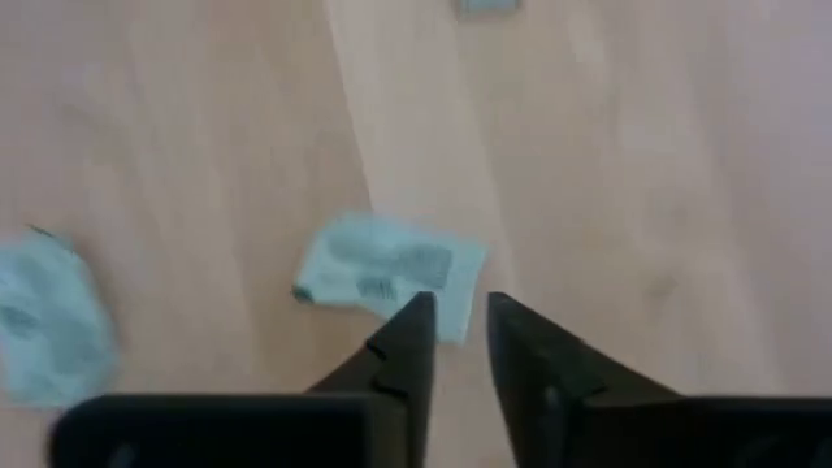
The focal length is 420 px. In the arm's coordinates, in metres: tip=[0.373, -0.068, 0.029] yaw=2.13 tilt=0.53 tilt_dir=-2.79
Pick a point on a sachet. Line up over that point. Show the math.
Sachet: at (388, 273)
Going straight down, the gripper lands at: (436, 306)
Gap right in the picture ~ -0.017 m
Gap up in the picture ~ 0.011 m
Picture right, in the arm's axes = (cos(yaw), sin(yaw)) = (cos(2.13), sin(2.13)) = (-0.531, 0.848)
Picture up, in the arm's axes = (-sin(yaw), cos(yaw)) = (-0.848, -0.531)
Move = gap right * picture right + gap up * picture up = -0.017 * (-0.531, 0.848) + 0.011 * (-0.848, -0.531) = (0.000, -0.020) m
Goal = tip + move = (0.373, -0.068) + (0.000, -0.020) = (0.373, -0.088) m
Length of the move = sqrt(0.000**2 + (-0.020)**2) = 0.02000 m
Lined up to begin with (within 0.02 m)? 0.02000 >= 0.02, so no
